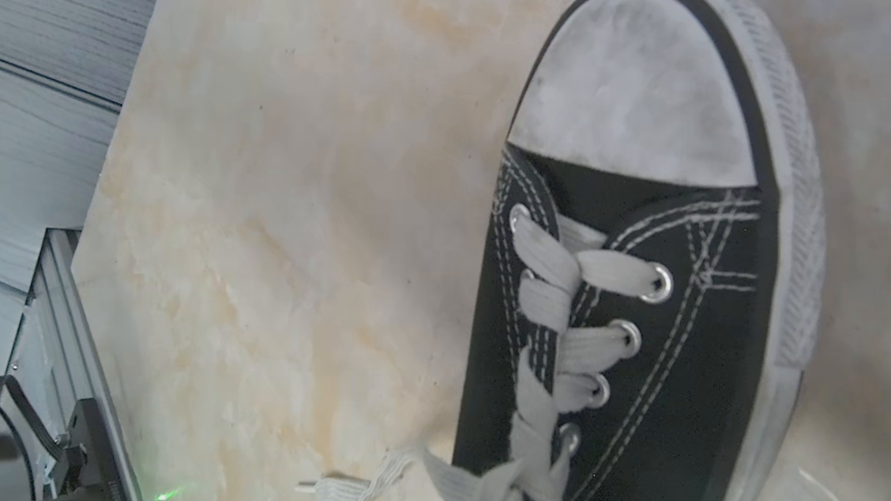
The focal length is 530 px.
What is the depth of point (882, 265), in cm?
12.5
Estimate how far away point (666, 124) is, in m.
0.120
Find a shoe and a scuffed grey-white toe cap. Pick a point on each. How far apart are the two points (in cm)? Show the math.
Shoe: pixel (655, 243), depth ≈ 12.0 cm
Scuffed grey-white toe cap: pixel (629, 105), depth ≈ 12.5 cm
Offset in the image plane ≈ 3.1 cm
Depth offset = 12.5 - 12.0 = 0.5 cm
Distance = √(offset in the image plane² + depth offset²) = √(3.1² + 0.5²) = 3.1 cm
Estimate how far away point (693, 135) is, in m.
0.117
